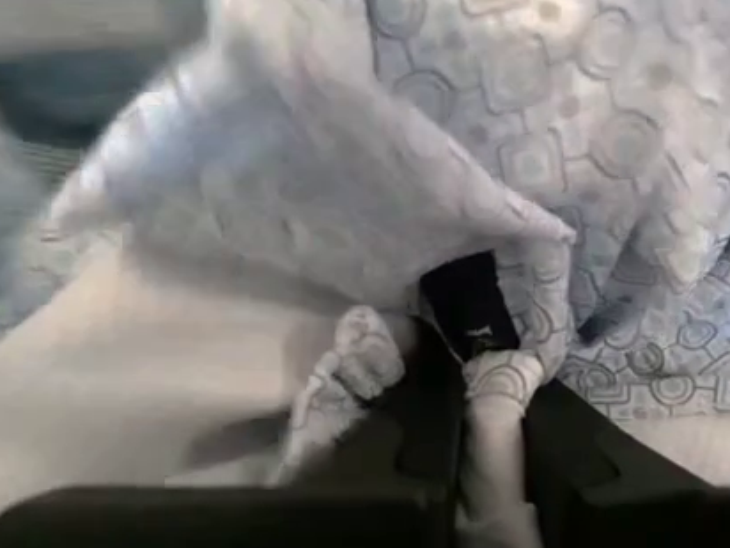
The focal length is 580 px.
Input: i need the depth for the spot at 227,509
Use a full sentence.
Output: The spot at 227,509 has a depth from the camera of 3.5 centimeters.
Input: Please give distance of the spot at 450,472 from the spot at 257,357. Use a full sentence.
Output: The direct distance between the spot at 450,472 and the spot at 257,357 works out to 4.2 centimeters.
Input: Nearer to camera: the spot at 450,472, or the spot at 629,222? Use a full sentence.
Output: Comparing the spot at 450,472 and the spot at 629,222, the smaller distance from the camera belongs to the spot at 450,472.
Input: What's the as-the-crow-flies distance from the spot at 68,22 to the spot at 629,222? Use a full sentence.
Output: A string stretched from the spot at 68,22 to the spot at 629,222 would measure 11.2 centimeters.
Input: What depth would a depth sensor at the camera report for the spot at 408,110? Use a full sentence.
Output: The distance between the lens and the spot at 408,110 is 7.6 centimeters.
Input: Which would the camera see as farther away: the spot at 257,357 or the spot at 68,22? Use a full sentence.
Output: As for the spot at 257,357 and the spot at 68,22, the farther away is the spot at 68,22.
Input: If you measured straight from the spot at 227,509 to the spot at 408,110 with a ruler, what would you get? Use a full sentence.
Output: Between the spot at 227,509 and the spot at 408,110, the distance is 5.6 centimeters.
